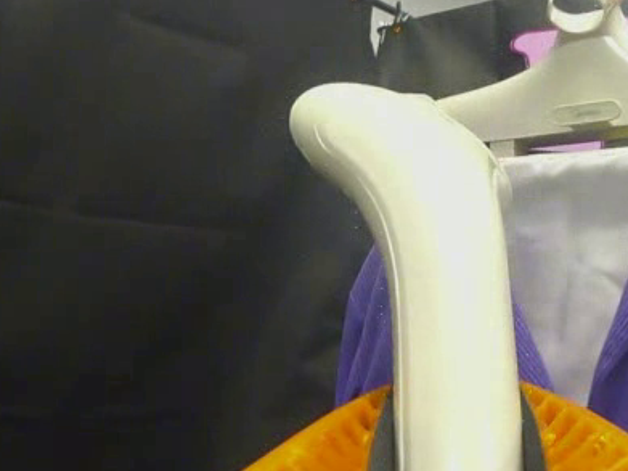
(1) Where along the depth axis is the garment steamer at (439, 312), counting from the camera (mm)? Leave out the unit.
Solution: 123
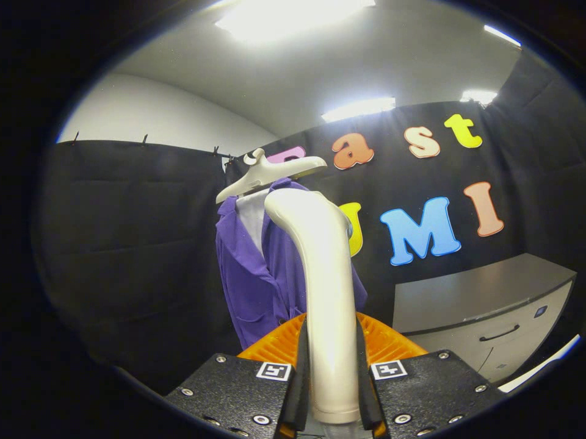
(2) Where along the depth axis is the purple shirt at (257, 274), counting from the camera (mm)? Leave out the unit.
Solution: 442
